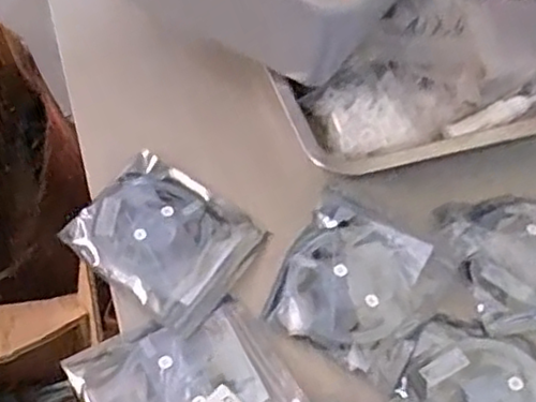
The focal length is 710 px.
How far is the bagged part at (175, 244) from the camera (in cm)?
60.7
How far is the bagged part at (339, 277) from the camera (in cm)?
58.2
